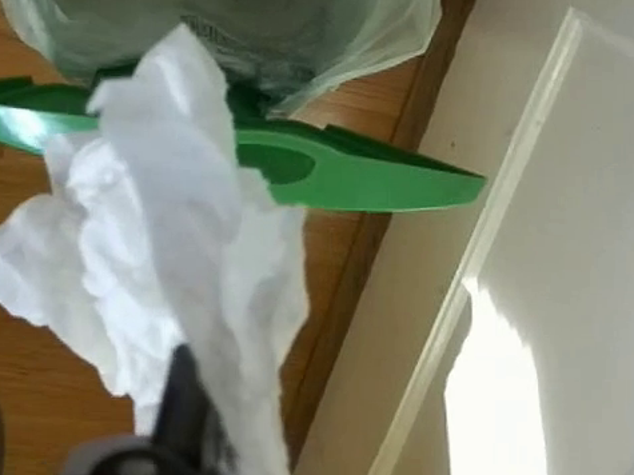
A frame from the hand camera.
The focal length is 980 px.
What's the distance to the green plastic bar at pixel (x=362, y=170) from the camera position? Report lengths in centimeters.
I'd say 46.4 centimeters.
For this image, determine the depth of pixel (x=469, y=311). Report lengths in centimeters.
Approximately 87.7 centimeters.
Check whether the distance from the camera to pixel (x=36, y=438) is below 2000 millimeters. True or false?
true
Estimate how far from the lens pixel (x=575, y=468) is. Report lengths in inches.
The camera is 27.8 inches from pixel (x=575, y=468).
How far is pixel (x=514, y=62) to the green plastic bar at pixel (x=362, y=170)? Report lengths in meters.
Best guess: 0.416 meters.
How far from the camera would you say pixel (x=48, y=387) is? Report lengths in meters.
Somewhere near 0.993 meters.
